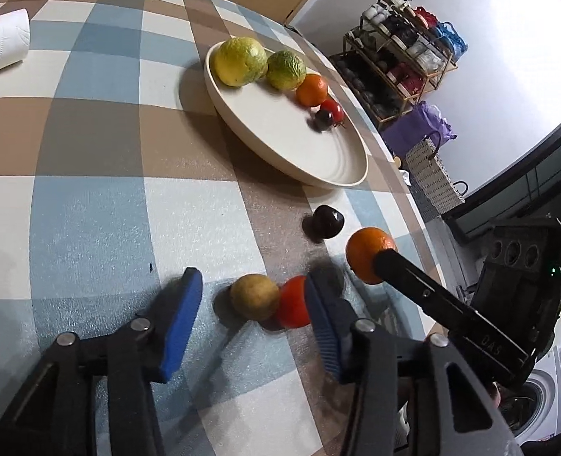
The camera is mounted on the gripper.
<question>Which is farther away in this picture, point <204, 93> or point <328, 98>?</question>
<answer>point <328, 98></answer>
<question>Which is farther away in this picture, point <392, 172> or point <154, 33>?</question>
<answer>point <392, 172></answer>
<question>Which is farther away in this picture, point <110, 325> or point <237, 130>?</question>
<answer>point <237, 130></answer>
<question>Range to point <316, 329>? I need it in inches.</question>
<answer>4.0 in</answer>
